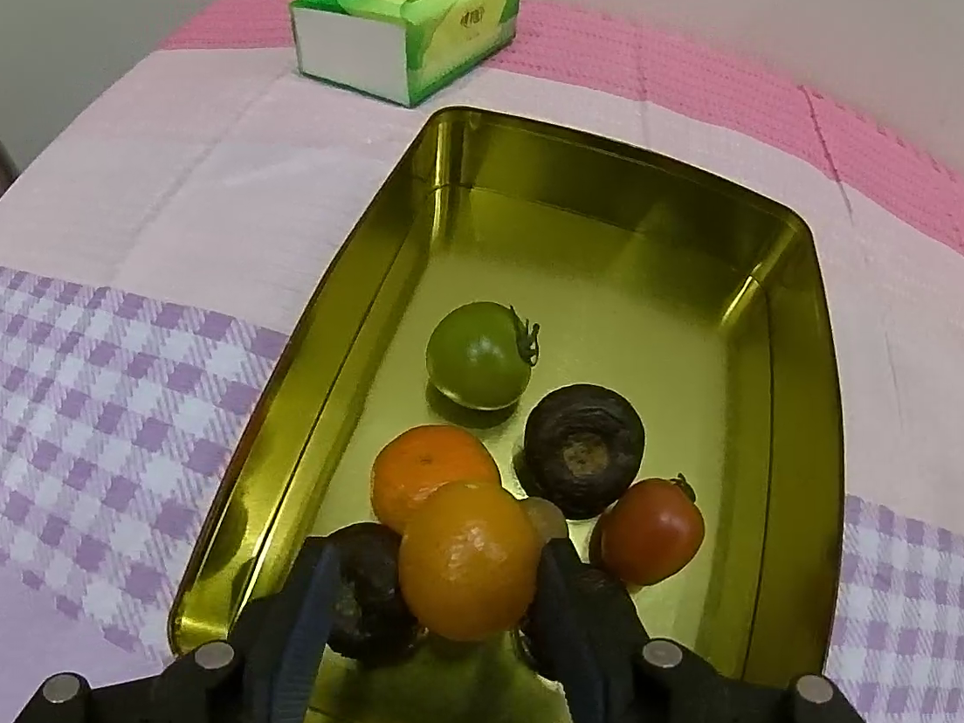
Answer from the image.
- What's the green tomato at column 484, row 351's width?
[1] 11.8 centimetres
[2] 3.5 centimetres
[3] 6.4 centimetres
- 2
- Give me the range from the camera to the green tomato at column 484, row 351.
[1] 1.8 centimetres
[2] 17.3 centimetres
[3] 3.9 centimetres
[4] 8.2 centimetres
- 2
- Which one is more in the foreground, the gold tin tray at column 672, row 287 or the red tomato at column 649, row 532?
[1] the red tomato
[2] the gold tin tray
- 1
